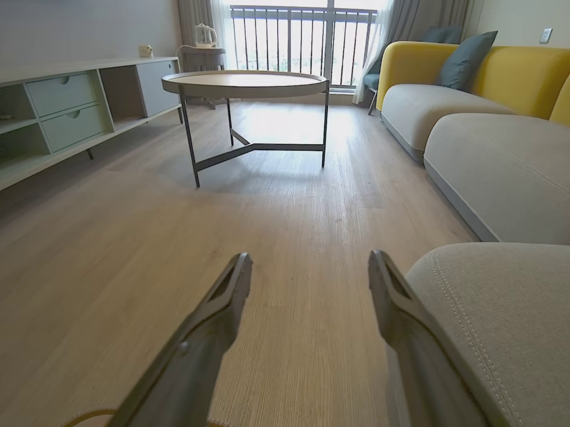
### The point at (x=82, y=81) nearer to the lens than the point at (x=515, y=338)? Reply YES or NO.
NO

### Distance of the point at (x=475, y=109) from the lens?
4.7 ft

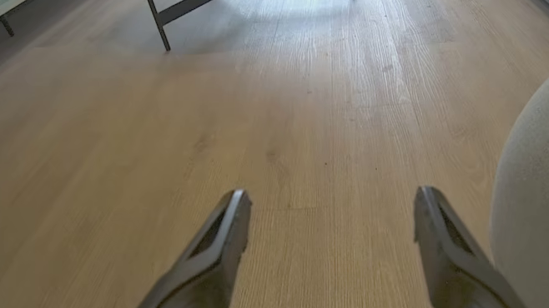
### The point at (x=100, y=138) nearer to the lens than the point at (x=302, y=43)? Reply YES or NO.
YES

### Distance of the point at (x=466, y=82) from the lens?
3.0 ft

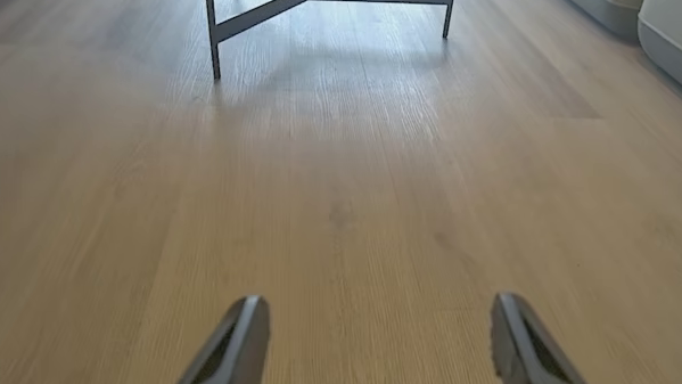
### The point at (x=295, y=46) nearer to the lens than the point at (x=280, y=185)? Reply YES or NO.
NO

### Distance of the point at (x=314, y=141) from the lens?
3.7 ft

